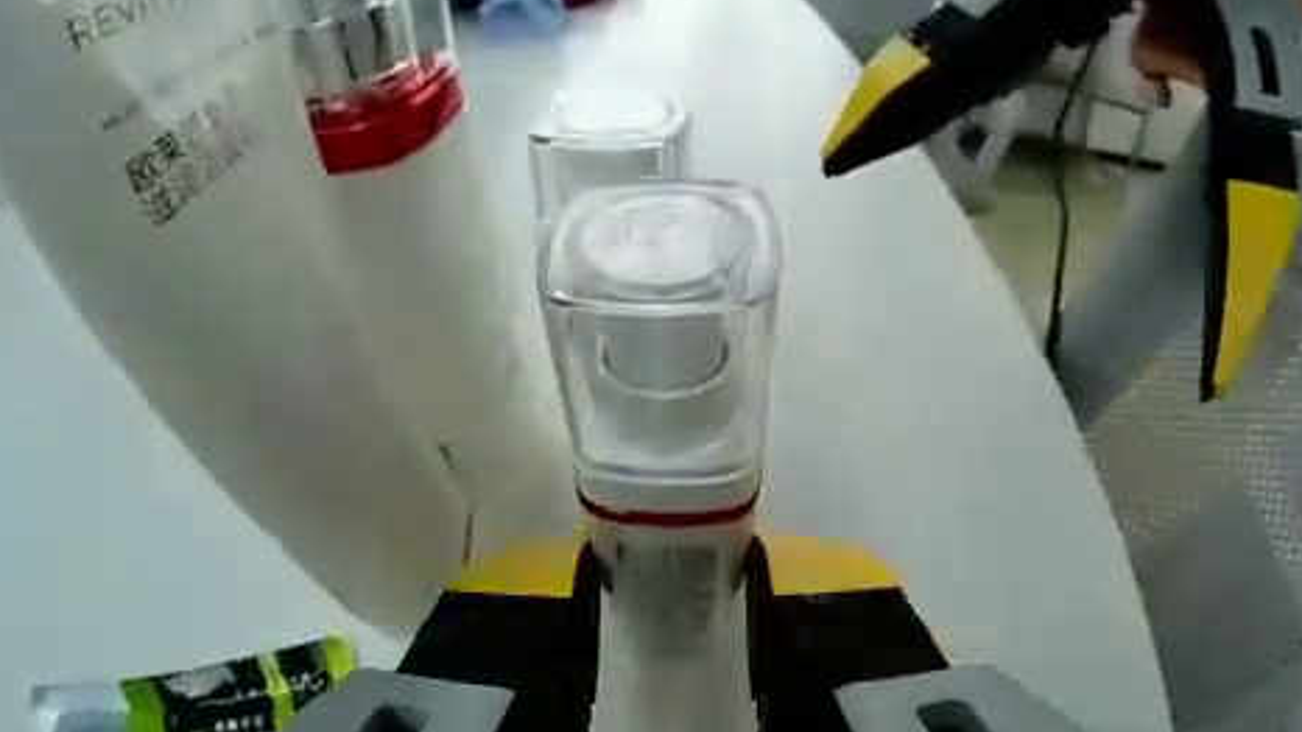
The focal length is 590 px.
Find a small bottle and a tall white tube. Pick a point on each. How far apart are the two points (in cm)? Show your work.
Small bottle: pixel (660, 269), depth ≈ 6.9 cm
Tall white tube: pixel (219, 317), depth ≈ 5.7 cm
Gap across the image ≈ 5.4 cm
Depth gap = 6.9 − 5.7 = 1.2 cm
Straight-line distance = √(gap across the image² + depth gap²) = √(5.4² + 1.2²) = 5.5 cm
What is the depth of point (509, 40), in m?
0.65
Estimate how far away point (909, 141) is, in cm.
16.8
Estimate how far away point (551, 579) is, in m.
0.09
